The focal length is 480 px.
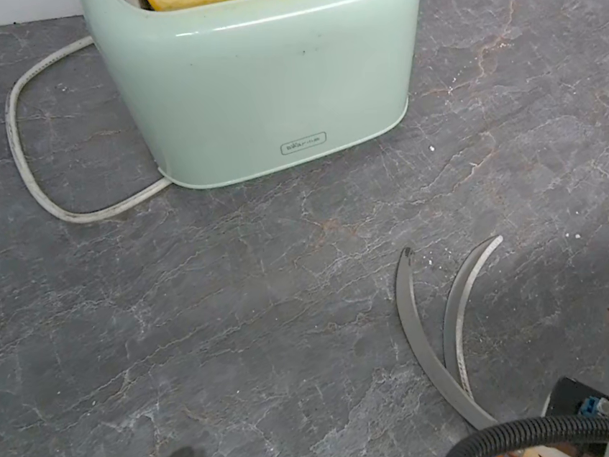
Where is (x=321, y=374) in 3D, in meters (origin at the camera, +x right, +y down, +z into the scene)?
(0.017, 0.099, 0.373)

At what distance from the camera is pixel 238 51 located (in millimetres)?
321

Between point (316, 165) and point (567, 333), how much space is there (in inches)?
10.14

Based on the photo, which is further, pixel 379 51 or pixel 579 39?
pixel 579 39

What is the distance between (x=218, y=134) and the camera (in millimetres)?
378

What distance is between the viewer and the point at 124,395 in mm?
383

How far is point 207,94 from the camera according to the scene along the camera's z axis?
1.129 ft

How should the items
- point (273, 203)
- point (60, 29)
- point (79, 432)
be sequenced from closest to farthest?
1. point (79, 432)
2. point (273, 203)
3. point (60, 29)

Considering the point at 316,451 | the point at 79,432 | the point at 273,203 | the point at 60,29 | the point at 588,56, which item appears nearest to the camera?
the point at 316,451

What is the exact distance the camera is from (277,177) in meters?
0.448

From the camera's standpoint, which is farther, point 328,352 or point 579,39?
point 579,39

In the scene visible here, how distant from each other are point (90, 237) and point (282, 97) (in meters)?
0.190

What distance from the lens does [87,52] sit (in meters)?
0.526

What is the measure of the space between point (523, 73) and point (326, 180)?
25.0 centimetres

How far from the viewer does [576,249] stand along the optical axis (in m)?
0.391

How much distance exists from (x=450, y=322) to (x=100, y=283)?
26.8 cm

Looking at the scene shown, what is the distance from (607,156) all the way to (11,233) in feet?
1.721

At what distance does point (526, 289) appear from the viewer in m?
0.381

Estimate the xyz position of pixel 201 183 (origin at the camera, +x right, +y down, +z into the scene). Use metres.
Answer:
(-0.077, -0.036, 0.423)

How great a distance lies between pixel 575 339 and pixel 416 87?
27.5 cm

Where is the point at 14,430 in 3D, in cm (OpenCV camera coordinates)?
(-17.7, 11.9, 38.2)

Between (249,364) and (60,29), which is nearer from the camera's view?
(249,364)

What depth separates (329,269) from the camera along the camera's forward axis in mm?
406
